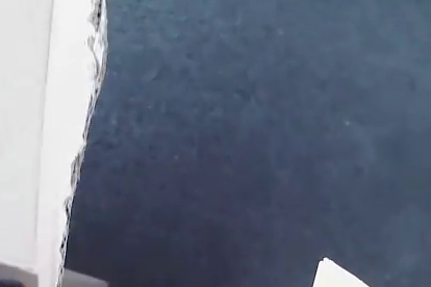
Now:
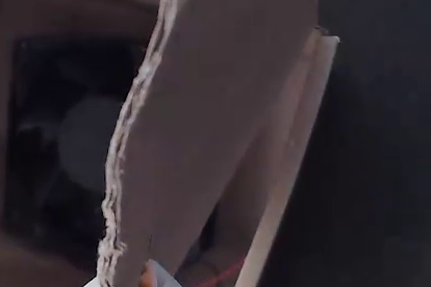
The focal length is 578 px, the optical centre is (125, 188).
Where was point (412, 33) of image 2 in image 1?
[186, 242]
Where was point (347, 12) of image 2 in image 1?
[122, 234]
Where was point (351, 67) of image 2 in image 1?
[128, 283]
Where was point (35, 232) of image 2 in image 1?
out of view
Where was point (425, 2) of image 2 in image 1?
[198, 209]
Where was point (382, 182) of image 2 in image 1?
out of view
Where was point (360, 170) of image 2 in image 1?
out of view
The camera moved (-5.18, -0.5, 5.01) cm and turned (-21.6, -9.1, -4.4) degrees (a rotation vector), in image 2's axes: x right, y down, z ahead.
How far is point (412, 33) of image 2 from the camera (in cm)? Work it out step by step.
In image 1: (186, 242)
Lens distortion: too large to triangulate
Depth ≈ 21.7 cm
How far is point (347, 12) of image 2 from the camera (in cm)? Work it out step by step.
In image 1: (122, 234)
Lens distortion: too large to triangulate
Depth ≈ 22.7 cm
